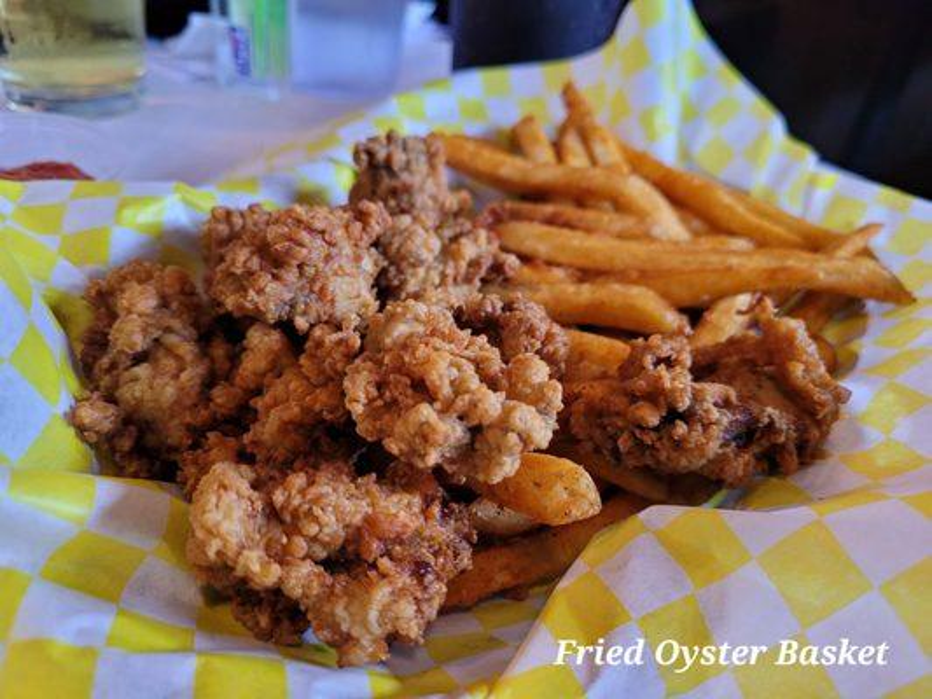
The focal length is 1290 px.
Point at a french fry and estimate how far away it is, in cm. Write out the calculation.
Position in the image: (703, 264)
Endpoints: (504, 243), (910, 296)
Size in the image = √((910 − 504)² + (296 − 243)²) = 409 px
Real size ≈ 10.5 cm
Depth = focal length × real size / size in the image = 1290 × 10.5 / 409 = 33.1 cm
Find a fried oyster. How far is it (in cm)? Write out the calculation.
Position in the image: (331, 549)
Endpoints: (191, 525), (467, 567)
Size in the image = √((467 − 191)² + (567 − 525)²) = 279 px
Real size ≈ 5.2 cm
Depth = focal length × real size / size in the image = 1290 × 5.2 / 279 = 24.0 cm
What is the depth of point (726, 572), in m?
0.245
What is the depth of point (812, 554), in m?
0.244
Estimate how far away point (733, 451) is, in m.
0.269
